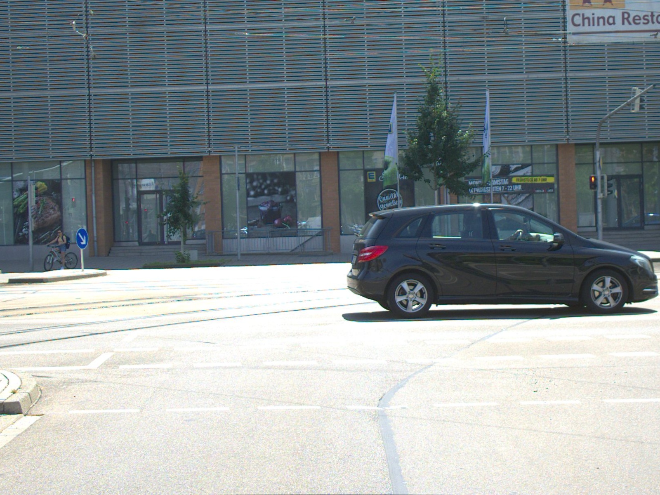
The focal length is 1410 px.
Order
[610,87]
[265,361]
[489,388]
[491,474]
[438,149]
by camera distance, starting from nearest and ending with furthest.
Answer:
[491,474] < [489,388] < [265,361] < [438,149] < [610,87]

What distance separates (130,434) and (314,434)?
127cm

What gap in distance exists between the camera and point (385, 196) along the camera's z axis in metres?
64.1

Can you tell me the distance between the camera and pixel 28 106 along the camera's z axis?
64176mm

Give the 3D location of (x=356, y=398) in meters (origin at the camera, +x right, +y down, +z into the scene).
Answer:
(0.22, 1.24, 11.67)

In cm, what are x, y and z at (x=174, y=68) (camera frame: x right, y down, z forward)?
(-705, -804, 6396)

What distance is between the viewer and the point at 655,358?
46.9ft

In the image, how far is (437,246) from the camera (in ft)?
62.7

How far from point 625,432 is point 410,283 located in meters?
9.36

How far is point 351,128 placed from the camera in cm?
6345

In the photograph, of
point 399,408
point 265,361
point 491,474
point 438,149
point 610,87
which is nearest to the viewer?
point 491,474

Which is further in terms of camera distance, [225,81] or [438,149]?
[225,81]

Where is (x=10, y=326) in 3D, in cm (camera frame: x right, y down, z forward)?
(-443, 109, 1958)

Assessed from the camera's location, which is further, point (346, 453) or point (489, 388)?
point (489, 388)

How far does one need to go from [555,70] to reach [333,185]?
36.7 feet

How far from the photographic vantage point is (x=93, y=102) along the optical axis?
64.0 metres

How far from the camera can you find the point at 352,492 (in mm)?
7791

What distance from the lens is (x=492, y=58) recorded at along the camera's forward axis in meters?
63.3

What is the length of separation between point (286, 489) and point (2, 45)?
59101mm

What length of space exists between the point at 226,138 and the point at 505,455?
5544 cm

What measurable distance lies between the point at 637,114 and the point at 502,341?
49.0m

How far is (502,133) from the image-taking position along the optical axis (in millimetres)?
61662
